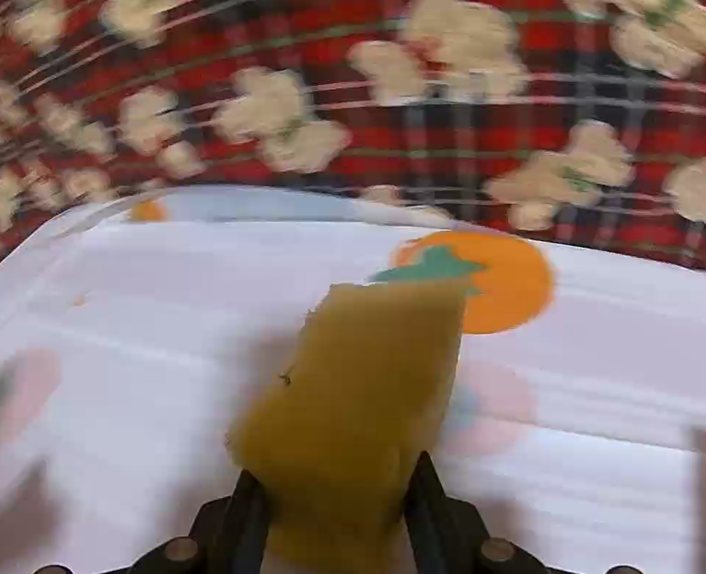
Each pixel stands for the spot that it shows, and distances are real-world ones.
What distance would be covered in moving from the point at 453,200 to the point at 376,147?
0.174ft

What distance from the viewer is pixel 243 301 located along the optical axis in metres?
0.23

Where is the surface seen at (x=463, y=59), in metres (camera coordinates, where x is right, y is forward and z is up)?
(0.051, 0.184, 0.106)

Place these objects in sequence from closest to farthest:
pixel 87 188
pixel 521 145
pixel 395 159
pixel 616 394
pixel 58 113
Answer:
pixel 616 394 → pixel 521 145 → pixel 395 159 → pixel 58 113 → pixel 87 188

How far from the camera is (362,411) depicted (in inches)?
3.78

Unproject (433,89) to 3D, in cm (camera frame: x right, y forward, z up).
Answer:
(3.9, 20.0, 9.7)

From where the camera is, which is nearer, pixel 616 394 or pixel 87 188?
pixel 616 394

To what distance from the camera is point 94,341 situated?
0.743 feet

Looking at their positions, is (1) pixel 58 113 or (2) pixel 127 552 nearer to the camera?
(2) pixel 127 552

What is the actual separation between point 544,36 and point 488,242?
0.401 feet

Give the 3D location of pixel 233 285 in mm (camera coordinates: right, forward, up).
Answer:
(-67, 247, 1)

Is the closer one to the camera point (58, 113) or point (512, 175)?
point (512, 175)

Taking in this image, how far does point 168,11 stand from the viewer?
199 mm

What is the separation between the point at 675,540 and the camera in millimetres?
104

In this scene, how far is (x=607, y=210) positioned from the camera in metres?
0.21

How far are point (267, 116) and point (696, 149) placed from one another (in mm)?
230

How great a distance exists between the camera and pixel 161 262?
0.926 feet

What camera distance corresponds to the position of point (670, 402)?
0.487ft

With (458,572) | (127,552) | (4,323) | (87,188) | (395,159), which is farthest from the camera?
(87,188)

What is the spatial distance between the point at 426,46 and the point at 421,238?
0.363 feet

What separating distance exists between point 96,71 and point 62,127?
9.1cm

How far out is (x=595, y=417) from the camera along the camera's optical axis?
15.0cm

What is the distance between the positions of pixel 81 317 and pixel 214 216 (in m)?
0.12
